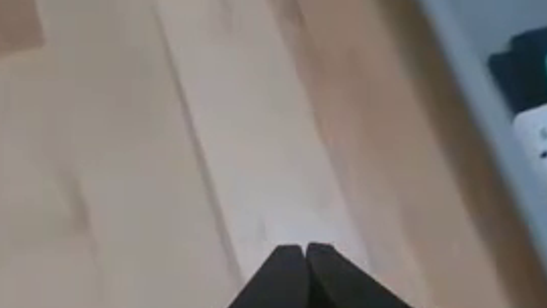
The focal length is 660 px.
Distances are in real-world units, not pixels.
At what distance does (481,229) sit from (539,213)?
0.02m

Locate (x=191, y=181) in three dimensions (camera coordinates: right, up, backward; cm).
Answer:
(-2.9, -1.0, -22.8)

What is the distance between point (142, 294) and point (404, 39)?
5.63 inches

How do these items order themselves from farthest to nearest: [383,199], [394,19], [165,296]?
[394,19] → [383,199] → [165,296]

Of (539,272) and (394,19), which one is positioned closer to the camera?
(539,272)

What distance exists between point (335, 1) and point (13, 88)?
12.9 cm

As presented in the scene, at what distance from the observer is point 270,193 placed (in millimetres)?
232

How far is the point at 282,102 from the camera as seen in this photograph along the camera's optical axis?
0.809 feet

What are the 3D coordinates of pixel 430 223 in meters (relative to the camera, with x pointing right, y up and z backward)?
(0.056, -0.025, -0.240)

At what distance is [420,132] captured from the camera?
253mm

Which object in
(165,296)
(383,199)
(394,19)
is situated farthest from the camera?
(394,19)

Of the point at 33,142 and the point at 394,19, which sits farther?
the point at 394,19

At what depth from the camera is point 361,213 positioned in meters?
0.24

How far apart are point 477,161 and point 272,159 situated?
7.9cm

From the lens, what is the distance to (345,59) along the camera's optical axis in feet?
0.85

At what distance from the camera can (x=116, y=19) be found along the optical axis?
247 mm

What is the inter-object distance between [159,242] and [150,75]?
0.205 feet

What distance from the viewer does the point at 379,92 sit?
256 millimetres

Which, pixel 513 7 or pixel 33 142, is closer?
pixel 33 142

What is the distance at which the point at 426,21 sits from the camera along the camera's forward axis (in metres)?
0.27

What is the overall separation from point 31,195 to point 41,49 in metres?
0.06

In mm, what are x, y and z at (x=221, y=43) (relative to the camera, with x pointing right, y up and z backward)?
(-20, 42, -251)

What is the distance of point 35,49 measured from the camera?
0.773ft
